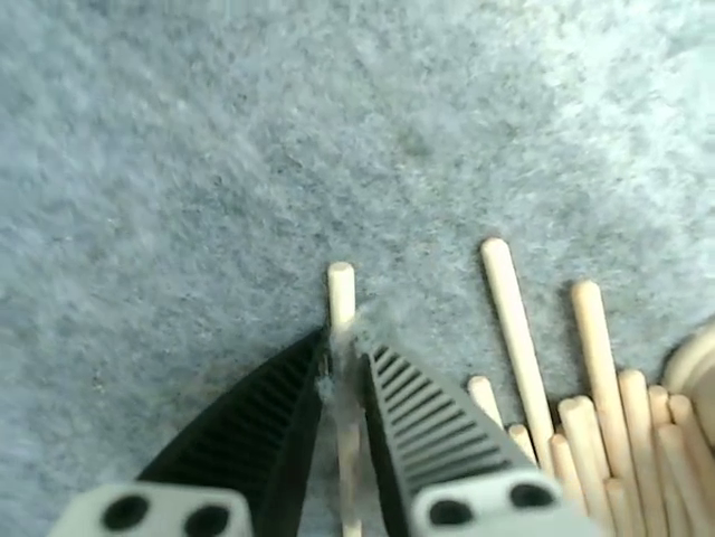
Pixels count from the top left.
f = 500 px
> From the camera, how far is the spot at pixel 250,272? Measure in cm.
About 11.8 cm from the camera.
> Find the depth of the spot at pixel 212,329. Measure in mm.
I'd say 126 mm.
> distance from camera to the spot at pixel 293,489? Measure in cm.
I'd estimate 9.4 cm.
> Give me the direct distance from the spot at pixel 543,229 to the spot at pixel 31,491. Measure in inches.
6.7 in
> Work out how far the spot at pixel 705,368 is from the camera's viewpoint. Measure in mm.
About 117 mm from the camera.
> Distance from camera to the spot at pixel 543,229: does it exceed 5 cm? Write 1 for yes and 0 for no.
1
